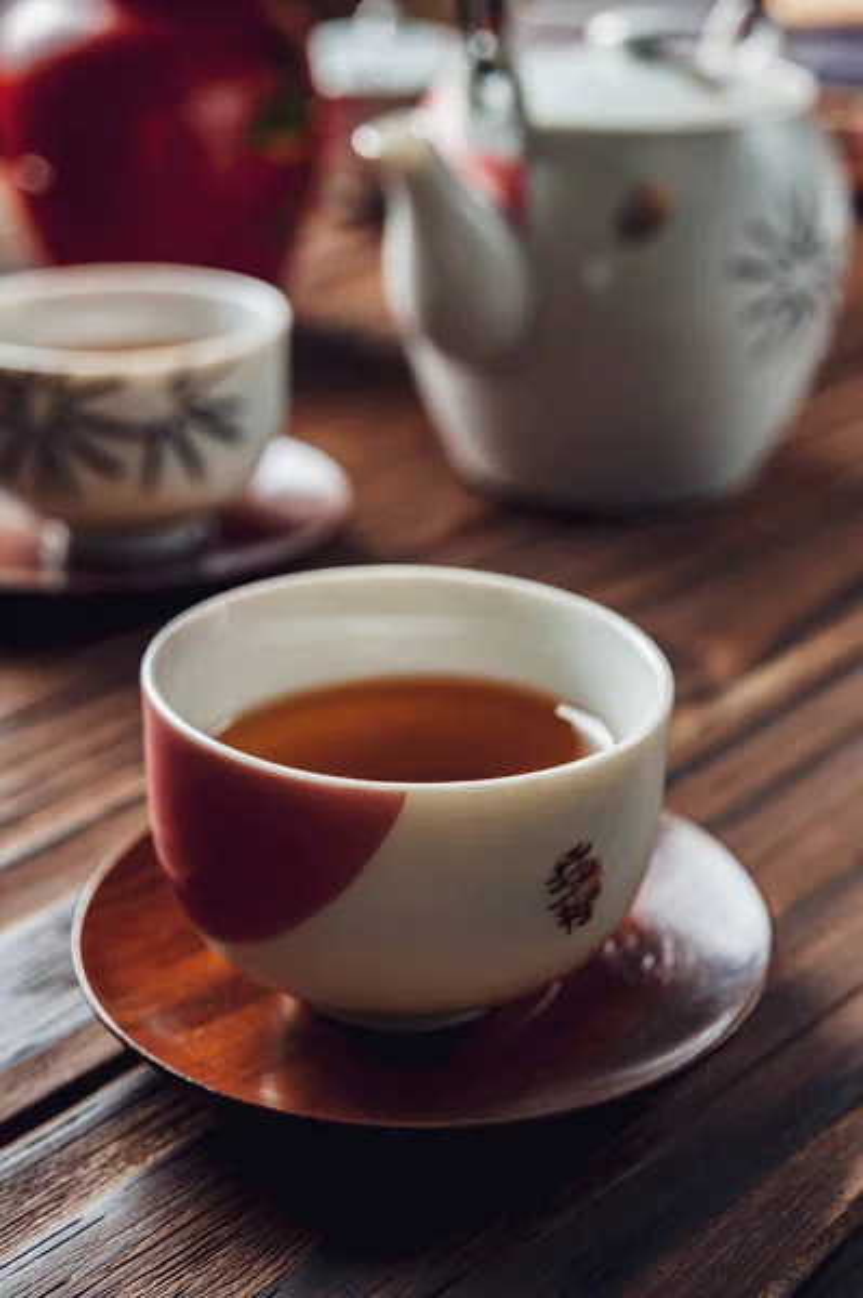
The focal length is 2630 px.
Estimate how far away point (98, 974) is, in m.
0.44
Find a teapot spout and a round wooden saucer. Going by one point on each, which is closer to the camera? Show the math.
Teapot spout: pixel (446, 249), depth: about 62.8 cm
Round wooden saucer: pixel (450, 1069), depth: about 41.9 cm
Comparison: 41.9 < 62.8
Closer: round wooden saucer
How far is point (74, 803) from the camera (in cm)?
51.7
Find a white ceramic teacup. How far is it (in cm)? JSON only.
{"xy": [394, 844], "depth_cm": 39.9}
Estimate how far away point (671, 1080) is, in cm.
41.5
